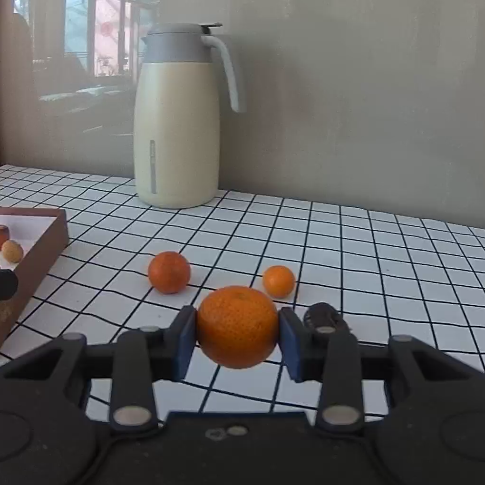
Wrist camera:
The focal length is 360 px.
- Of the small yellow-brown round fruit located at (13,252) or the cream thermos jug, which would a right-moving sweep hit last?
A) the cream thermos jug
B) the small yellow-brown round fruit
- A
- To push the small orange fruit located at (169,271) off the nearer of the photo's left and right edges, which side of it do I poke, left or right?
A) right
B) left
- A
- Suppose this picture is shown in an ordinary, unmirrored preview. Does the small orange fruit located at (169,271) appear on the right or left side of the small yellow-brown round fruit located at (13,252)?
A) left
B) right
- B
